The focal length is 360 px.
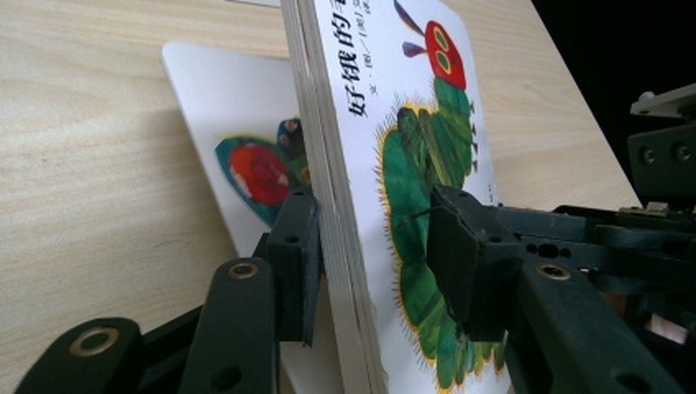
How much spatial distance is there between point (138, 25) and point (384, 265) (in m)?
0.15

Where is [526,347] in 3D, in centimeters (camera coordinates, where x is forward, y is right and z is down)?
(6.7, 3.4, 2.9)

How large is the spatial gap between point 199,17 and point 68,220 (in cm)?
11.4

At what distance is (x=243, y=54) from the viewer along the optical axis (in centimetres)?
18.0

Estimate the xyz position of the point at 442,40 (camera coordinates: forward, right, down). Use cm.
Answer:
(16.9, 4.5, -7.5)

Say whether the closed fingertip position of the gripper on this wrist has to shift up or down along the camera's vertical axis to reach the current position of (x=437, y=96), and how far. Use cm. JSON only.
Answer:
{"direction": "up", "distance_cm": 5.1}

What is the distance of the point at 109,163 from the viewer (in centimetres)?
12.9

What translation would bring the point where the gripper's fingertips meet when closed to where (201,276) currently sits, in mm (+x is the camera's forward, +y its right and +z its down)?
(19, -64, 22)

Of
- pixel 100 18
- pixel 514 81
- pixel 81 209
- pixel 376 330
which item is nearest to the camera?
pixel 376 330

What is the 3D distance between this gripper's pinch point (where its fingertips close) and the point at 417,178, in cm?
2.0

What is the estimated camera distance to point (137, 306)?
11.8 centimetres

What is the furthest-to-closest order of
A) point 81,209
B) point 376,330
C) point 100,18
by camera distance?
point 100,18, point 81,209, point 376,330

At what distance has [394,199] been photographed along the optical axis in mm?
102

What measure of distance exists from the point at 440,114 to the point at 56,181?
0.475ft

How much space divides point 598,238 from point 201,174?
14.0 cm

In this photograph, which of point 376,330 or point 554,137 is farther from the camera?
point 554,137

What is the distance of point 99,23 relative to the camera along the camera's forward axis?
146mm

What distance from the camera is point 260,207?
5.77 inches

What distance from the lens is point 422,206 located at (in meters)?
0.12

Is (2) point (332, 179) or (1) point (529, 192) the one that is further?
(1) point (529, 192)

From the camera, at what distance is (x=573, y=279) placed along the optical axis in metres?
0.07

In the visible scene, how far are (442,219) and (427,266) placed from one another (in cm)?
2.3

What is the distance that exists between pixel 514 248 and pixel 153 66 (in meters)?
0.16

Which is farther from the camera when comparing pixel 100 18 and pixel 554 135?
pixel 554 135

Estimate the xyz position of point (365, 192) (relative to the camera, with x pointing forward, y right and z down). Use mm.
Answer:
(93, 4, -1)

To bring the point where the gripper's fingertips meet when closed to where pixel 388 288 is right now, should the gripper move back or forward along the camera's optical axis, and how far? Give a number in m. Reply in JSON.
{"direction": "back", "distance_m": 0.021}

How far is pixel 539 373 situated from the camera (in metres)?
0.06
